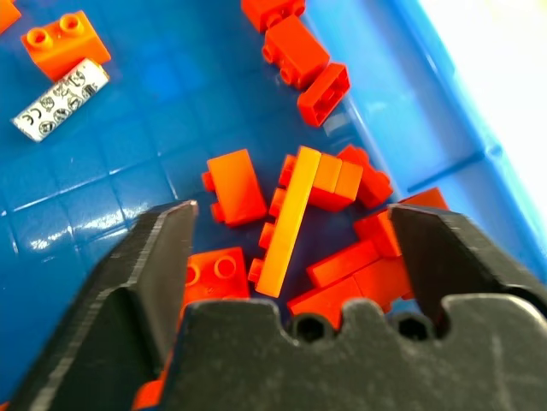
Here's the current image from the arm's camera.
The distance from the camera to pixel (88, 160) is 162 mm.
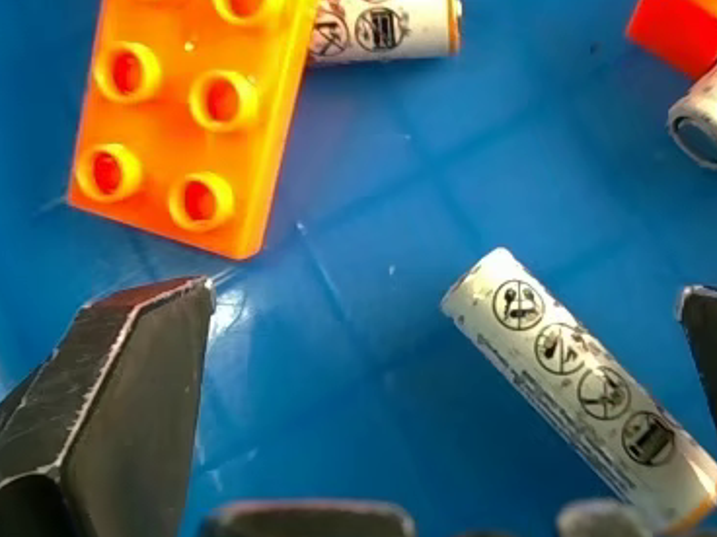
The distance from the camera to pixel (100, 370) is 70 mm.
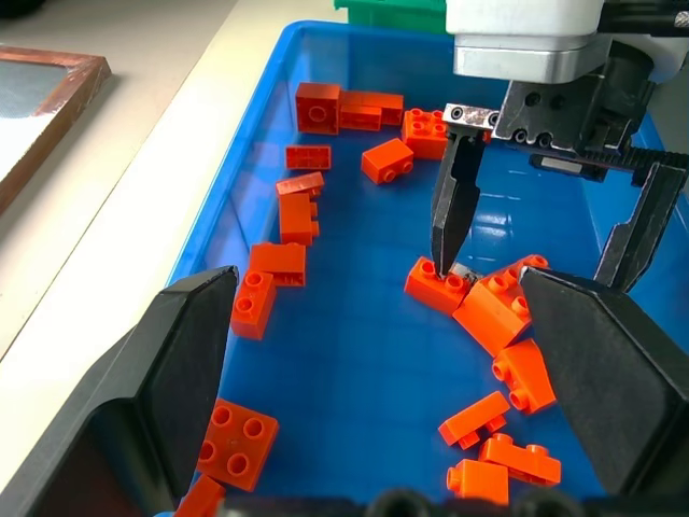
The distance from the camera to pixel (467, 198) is 207 mm.
